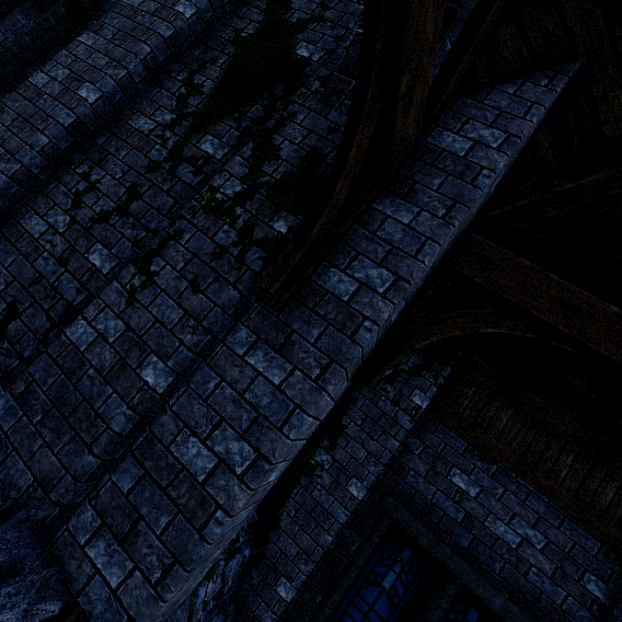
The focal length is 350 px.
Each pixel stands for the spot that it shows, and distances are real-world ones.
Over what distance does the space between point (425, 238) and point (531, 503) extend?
13.9 ft

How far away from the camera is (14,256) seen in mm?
3361

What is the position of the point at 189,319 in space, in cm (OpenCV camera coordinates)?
(-90, 6, 257)

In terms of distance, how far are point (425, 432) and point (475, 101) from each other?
4151 millimetres

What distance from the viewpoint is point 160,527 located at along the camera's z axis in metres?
2.14

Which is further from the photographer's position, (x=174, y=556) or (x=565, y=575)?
(x=565, y=575)

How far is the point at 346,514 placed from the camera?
4696 mm

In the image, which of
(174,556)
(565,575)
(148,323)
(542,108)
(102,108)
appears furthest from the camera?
(565,575)

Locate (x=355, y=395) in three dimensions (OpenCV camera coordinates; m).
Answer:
(0.64, 1.23, 5.15)

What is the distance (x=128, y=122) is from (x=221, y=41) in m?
1.48

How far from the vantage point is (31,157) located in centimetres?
345

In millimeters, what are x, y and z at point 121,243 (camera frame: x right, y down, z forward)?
(-1796, -638, 3241)

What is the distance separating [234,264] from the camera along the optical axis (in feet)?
8.76

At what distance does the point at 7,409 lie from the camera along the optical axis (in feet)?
8.28

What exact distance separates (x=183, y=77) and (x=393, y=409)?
4.97 m

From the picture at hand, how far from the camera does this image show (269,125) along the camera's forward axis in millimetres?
3094

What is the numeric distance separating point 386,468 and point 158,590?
3645mm

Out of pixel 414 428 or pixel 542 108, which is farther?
pixel 414 428

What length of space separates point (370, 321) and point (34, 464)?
249 centimetres

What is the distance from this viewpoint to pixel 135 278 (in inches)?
108

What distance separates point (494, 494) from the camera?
480 cm

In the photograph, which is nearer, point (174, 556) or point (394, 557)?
point (174, 556)

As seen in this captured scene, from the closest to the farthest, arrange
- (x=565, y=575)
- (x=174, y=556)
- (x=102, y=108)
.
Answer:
(x=174, y=556) < (x=102, y=108) < (x=565, y=575)
